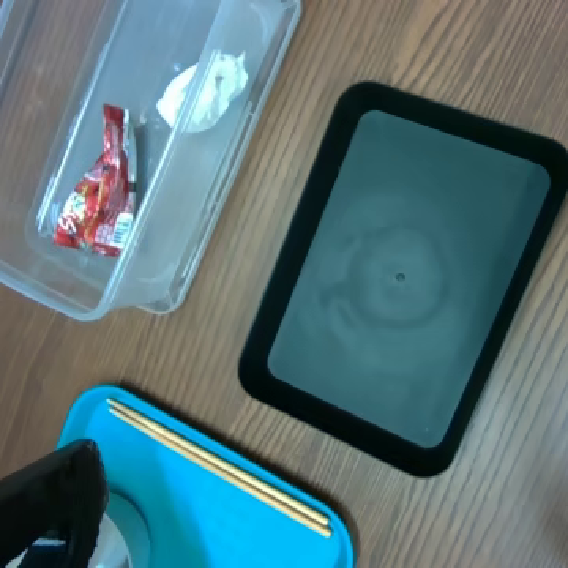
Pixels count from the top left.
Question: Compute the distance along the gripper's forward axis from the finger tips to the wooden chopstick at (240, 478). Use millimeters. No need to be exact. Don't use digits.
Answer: Two hundred seventy-one millimetres.

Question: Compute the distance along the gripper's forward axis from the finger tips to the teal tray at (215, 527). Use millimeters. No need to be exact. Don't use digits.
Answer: Two hundred sixty-one millimetres.

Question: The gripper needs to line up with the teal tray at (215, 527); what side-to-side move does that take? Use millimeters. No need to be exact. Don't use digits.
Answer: Left: one hundred twenty-two millimetres.

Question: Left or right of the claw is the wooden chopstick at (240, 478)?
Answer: Left.

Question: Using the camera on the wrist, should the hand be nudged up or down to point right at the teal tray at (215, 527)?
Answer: Down.

